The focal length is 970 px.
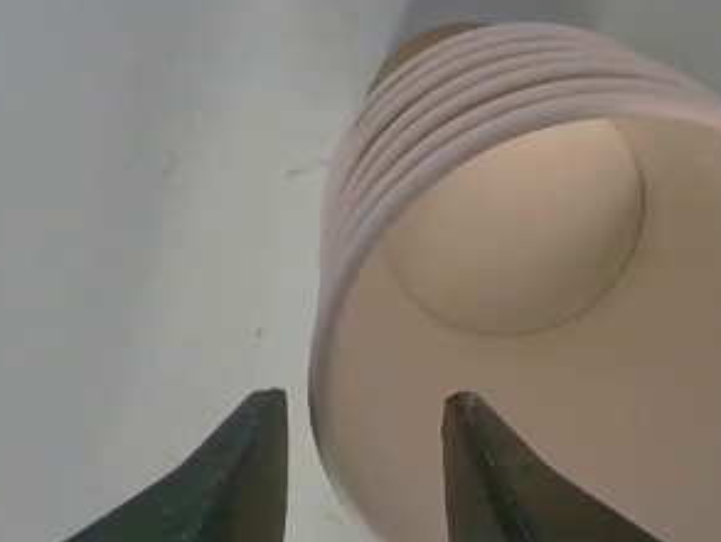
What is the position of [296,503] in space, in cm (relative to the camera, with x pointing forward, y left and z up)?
(35.0, 2.3, -8.5)

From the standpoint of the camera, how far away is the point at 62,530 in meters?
0.352

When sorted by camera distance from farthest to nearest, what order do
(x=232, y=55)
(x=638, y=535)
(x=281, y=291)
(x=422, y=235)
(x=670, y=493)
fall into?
(x=281, y=291)
(x=232, y=55)
(x=422, y=235)
(x=670, y=493)
(x=638, y=535)

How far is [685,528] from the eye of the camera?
0.163 m

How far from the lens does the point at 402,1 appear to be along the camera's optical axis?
28.4cm

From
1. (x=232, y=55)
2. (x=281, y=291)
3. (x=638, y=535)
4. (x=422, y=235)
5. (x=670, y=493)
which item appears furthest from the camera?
(x=281, y=291)

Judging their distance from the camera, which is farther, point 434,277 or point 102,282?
point 102,282

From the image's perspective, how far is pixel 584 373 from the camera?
20.8 centimetres

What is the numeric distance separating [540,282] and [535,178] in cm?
2.5

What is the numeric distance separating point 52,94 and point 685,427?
0.207 m

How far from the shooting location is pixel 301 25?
0.936 ft

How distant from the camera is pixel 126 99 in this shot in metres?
0.292

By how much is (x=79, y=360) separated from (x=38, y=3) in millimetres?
116

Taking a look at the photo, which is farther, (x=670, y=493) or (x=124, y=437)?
(x=124, y=437)

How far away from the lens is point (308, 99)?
294 millimetres

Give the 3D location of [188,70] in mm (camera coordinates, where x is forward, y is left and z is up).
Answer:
(289, 51, 60)

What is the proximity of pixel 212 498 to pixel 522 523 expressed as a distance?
1.23 inches

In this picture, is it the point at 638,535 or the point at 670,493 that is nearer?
the point at 638,535

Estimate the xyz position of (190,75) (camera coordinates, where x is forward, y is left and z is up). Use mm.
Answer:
(290, 51, 58)

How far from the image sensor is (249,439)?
117mm

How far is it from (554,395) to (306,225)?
12.5 cm

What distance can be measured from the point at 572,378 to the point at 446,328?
0.114 feet

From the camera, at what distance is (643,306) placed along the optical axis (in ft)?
0.692
